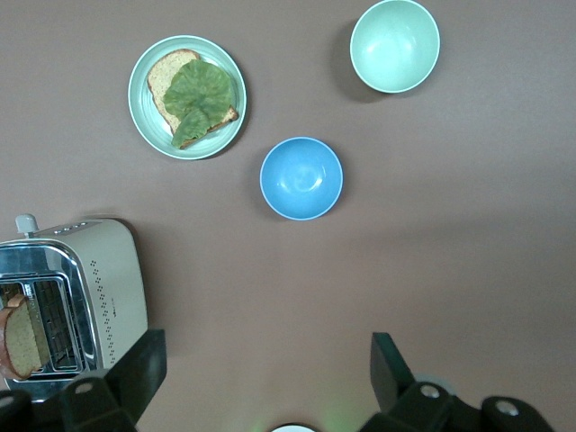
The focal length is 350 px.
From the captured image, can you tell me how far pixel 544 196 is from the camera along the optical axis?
0.611 meters

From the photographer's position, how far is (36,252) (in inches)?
18.48

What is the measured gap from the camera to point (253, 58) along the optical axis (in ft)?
1.923

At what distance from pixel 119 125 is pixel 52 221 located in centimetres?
22.6

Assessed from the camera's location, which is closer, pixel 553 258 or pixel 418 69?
pixel 418 69

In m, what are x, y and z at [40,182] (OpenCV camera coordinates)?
(-0.462, -0.069, 0.637)

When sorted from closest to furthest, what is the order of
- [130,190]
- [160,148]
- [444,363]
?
[160,148], [130,190], [444,363]

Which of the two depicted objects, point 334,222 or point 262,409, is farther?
point 262,409

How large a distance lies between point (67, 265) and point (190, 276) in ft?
0.737

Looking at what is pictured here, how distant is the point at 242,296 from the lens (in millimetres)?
667

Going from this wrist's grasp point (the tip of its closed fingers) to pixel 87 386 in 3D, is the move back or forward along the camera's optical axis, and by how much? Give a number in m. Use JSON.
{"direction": "back", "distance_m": 0.059}

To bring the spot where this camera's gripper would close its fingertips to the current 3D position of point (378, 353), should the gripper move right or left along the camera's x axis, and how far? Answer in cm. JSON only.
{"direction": "right", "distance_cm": 4.4}

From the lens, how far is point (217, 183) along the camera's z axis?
0.629 m

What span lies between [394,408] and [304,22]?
0.609 meters

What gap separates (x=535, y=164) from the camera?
0.602 meters

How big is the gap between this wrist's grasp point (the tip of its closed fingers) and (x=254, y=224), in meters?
0.483

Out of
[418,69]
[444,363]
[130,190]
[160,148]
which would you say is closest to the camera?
[418,69]

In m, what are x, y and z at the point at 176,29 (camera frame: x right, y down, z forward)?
(-0.192, -0.320, 0.581)

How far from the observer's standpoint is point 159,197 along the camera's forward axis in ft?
2.089

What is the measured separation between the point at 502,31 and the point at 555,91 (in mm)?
136

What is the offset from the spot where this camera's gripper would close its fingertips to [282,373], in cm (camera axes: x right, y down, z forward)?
(-0.7, 24.5, 53.0)

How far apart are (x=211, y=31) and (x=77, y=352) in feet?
1.790

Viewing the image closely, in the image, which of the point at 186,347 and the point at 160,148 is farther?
the point at 186,347

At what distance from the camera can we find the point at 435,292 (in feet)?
2.134

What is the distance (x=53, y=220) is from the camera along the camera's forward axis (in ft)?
2.133

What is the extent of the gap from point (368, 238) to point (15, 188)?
65.8cm

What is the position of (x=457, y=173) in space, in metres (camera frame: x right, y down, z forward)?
(0.293, -0.082, 0.610)
